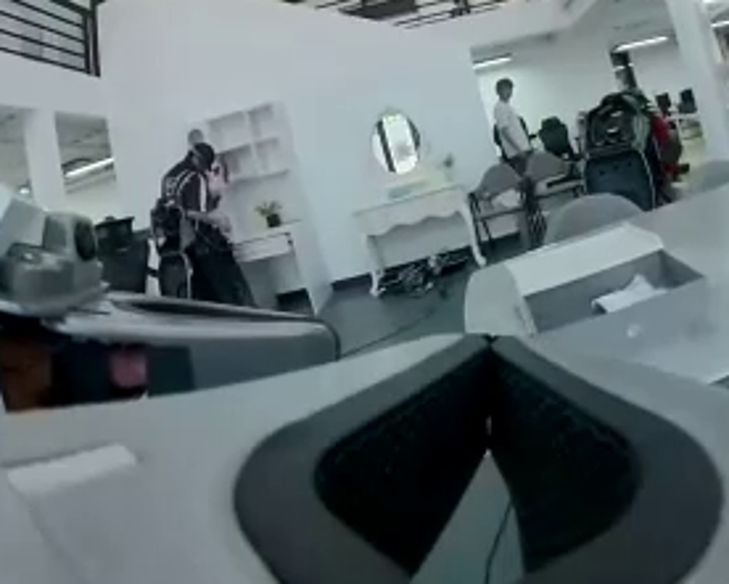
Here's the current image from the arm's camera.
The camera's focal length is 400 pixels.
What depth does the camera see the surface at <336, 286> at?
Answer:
The depth is 4.019 m.
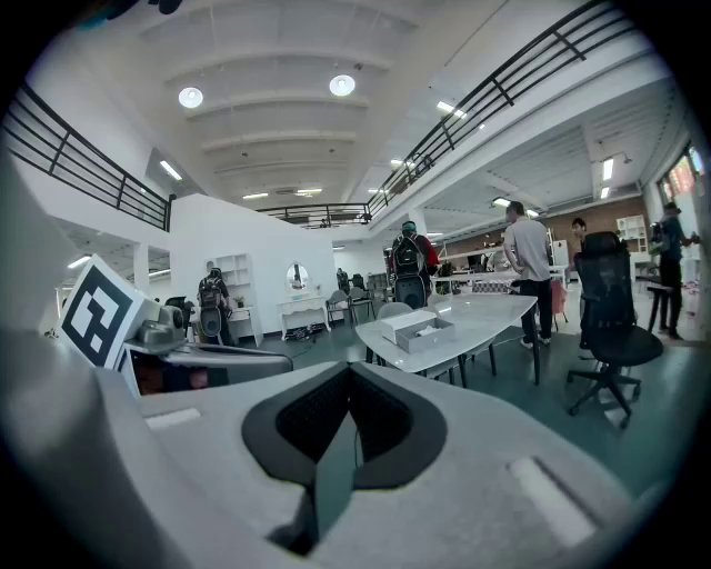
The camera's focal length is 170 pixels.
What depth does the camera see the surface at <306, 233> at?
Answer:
The depth is 3.700 m.
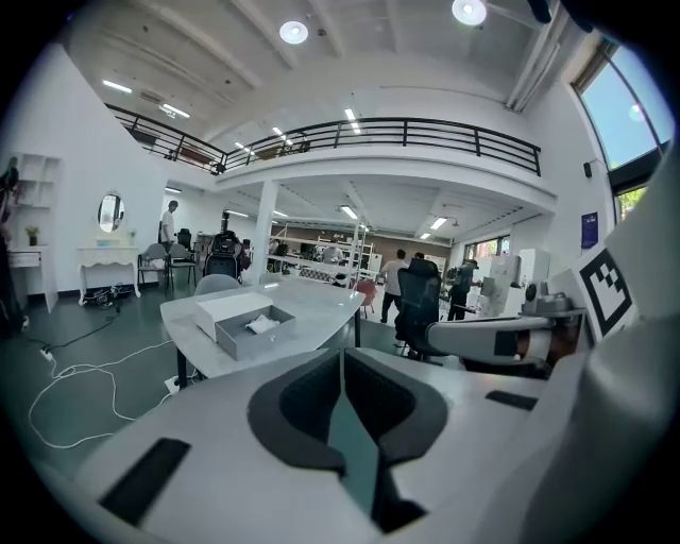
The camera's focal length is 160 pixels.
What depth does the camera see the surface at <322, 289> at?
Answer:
The depth is 1.246 m.
